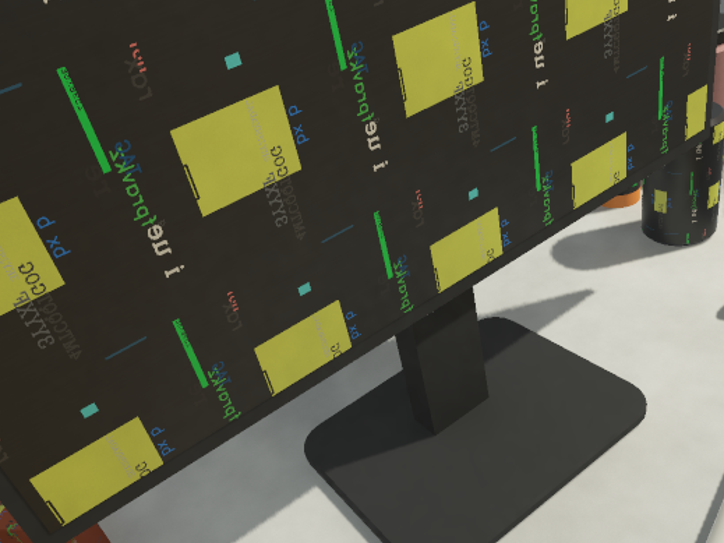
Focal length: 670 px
Operator: Check whether the distance from the camera to the can at column 687, row 191 exceeds 47 inches.
Robot: No
Operator: At what distance from the camera does the monitor at column 271, row 217 appear?
Robot: 13.6 inches
Operator: distance camera pixel column 474, row 514
Robot: 17.3 inches
Operator: Quick one: depth of pixel column 461, row 471?
Robot: 18.5 inches
